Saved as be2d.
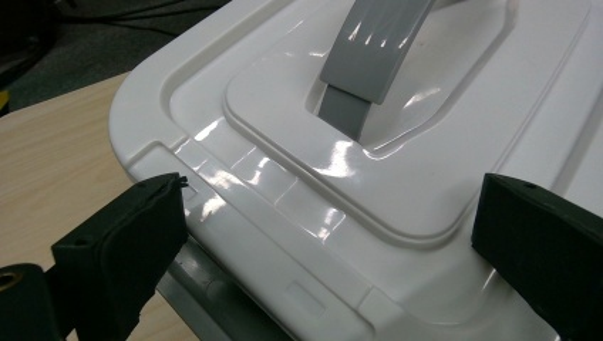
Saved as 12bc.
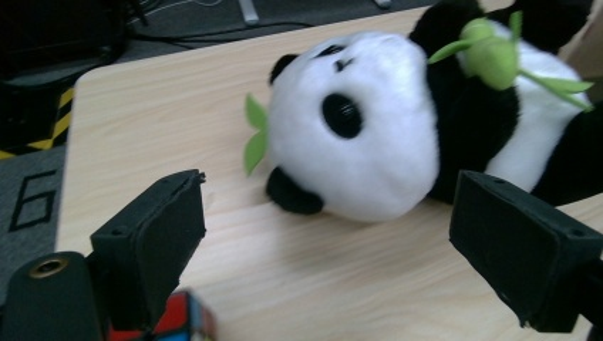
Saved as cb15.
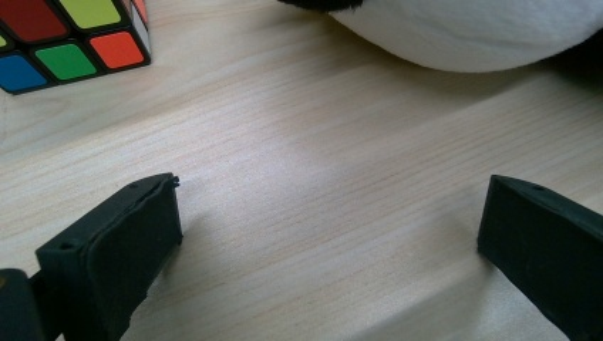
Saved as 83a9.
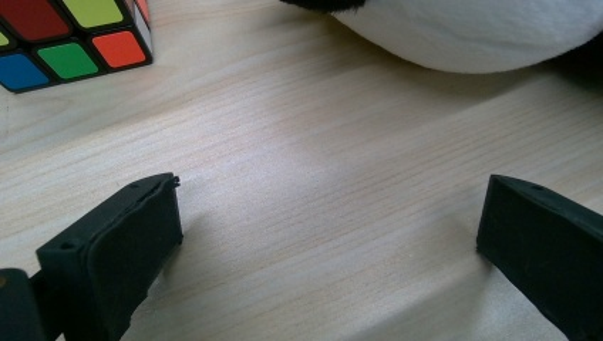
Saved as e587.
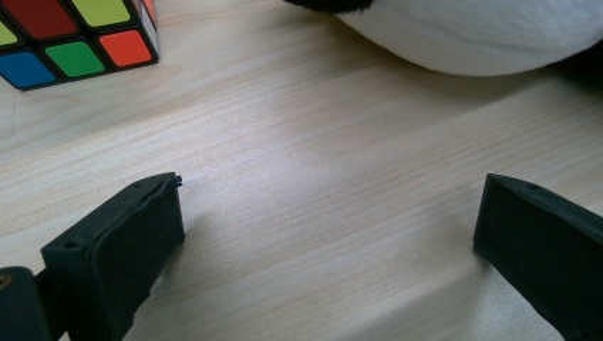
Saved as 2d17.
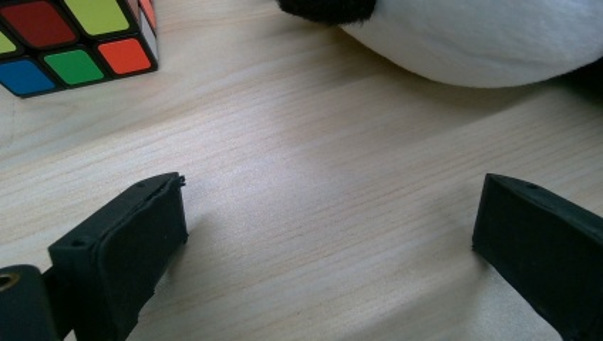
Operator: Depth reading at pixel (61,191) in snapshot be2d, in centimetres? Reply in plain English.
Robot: 24.8 cm.
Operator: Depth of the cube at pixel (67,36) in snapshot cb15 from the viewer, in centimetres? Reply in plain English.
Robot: It's roughly 10.7 cm from the lens.
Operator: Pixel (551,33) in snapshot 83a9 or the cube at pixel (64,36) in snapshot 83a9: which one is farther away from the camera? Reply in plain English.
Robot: The more distant is the cube at pixel (64,36) in snapshot 83a9.
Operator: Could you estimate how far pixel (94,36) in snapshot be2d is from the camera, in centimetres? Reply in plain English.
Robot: About 128.6 cm.
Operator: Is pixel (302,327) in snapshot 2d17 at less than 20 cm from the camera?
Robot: Yes.
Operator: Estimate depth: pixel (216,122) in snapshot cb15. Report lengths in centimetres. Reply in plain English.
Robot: Pixel (216,122) in snapshot cb15 sits about 11.6 cm away.
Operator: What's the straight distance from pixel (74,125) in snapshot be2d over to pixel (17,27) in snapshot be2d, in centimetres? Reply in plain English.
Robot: It's about 135.3 cm.
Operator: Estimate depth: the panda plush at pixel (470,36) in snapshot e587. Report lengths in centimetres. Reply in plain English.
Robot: Around 8.1 cm.
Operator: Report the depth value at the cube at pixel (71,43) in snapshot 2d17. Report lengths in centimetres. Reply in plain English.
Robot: Depth: 10.8 cm.
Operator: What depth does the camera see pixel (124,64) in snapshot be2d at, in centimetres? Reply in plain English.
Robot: 120.4 cm or so.
